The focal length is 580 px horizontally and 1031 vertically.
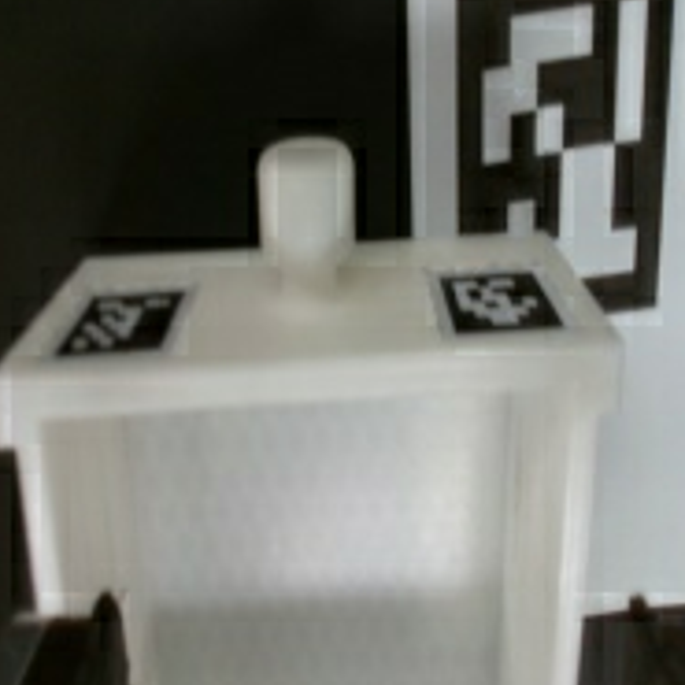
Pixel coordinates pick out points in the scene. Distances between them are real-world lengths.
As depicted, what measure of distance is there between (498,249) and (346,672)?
0.078 metres

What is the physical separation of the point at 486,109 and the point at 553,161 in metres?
0.018

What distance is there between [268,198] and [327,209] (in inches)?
0.46

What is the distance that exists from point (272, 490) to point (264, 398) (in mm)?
51

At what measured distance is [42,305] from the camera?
0.483 feet

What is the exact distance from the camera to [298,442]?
15.0cm

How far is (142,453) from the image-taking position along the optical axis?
150 millimetres

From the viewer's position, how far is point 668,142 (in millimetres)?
138

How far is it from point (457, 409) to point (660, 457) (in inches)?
2.17

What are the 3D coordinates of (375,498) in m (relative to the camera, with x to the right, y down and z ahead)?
(0.009, 0.023, 0.154)

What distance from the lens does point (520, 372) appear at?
104mm

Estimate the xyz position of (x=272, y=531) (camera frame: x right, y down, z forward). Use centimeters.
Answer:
(-1.9, 2.8, 15.5)

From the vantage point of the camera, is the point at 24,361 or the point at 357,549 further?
the point at 357,549

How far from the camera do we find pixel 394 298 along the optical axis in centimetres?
12.1

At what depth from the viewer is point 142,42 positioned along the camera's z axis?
0.442 ft

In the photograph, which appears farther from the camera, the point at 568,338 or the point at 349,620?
the point at 349,620

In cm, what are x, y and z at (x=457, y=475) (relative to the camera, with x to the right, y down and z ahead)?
(3.0, 2.0, 15.2)

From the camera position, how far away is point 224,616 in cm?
16.0

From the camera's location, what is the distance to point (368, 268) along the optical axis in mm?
132

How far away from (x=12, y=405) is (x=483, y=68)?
0.344 ft

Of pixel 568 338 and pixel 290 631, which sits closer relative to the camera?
pixel 568 338
